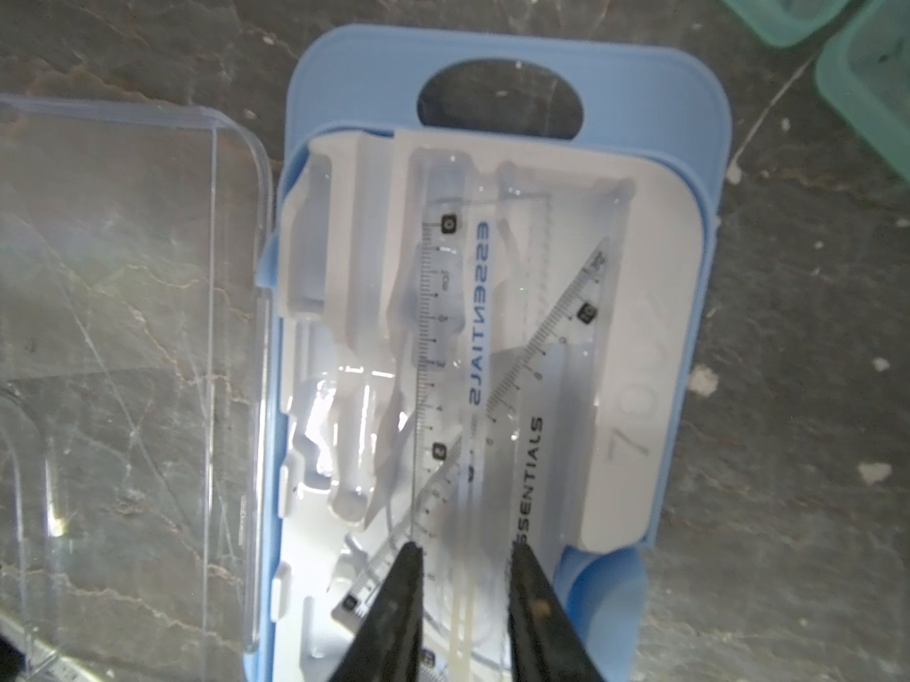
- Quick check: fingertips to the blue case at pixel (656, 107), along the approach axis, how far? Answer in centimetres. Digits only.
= 3.4
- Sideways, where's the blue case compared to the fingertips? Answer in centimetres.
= 4.0 to the right
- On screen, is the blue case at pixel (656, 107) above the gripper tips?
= yes
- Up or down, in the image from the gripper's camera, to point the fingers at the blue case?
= up
